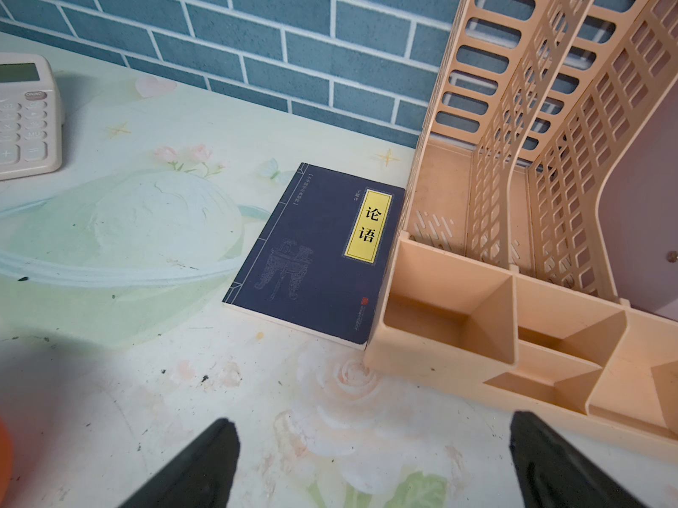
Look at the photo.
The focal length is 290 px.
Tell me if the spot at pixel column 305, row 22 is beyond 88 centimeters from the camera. No
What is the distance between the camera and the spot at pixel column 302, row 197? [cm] 33.3 centimeters
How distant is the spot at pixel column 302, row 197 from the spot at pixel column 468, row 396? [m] 0.249 meters
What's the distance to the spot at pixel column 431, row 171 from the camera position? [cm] 38.5 centimeters
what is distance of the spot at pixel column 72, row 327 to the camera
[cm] 25.0 centimeters
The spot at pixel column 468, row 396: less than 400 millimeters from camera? Yes
